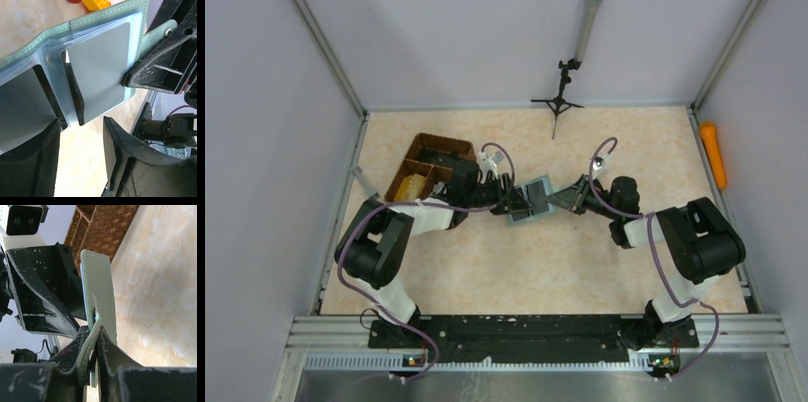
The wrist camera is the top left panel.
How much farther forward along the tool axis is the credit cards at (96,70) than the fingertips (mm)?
18 millimetres

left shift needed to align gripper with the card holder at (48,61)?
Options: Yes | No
Yes

